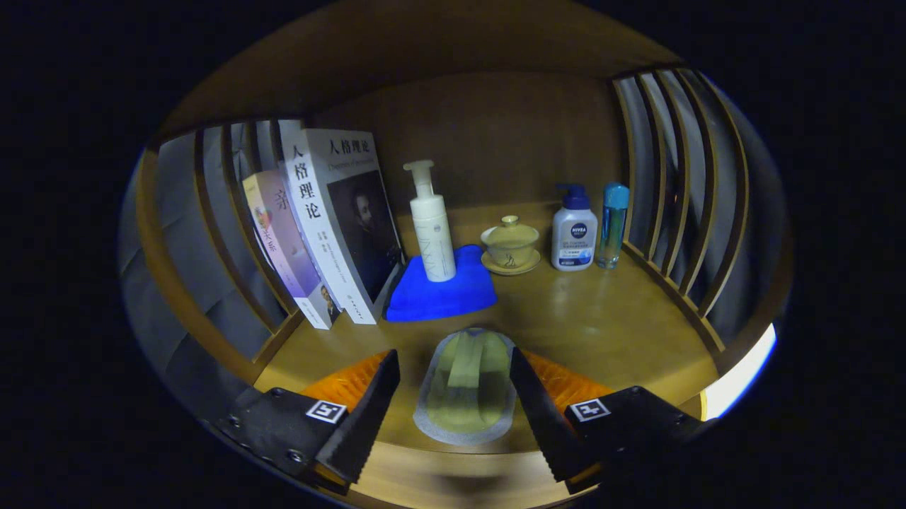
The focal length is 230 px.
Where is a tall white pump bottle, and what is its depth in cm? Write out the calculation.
Location: (432, 230)
Edge pixels: (413, 224), (447, 218)
Size in the image = sqrt((447 - 413)**2 + (224 - 218)**2) = 35 px
Real size ~ 4.3 cm
Depth = focal length * real size / size in the image = 230 * 4.3 / 35 = 28.3 cm
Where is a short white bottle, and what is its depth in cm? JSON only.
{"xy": [573, 230], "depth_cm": 27.0}
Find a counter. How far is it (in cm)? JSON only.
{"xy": [601, 318], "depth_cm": 21.6}
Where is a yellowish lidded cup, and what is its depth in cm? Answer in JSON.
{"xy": [509, 242], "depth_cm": 29.2}
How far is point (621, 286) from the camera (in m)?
0.26
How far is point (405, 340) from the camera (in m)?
0.24
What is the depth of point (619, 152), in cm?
25.9
